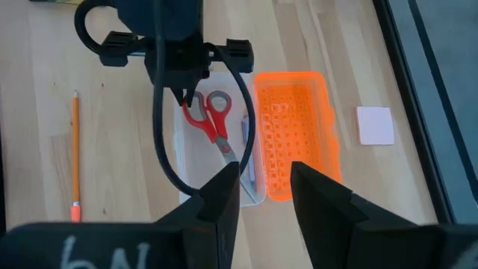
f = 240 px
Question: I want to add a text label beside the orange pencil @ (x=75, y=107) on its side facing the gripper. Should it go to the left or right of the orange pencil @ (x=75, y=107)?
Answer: Right.

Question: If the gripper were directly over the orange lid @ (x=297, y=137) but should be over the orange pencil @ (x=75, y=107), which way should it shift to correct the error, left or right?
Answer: Left.

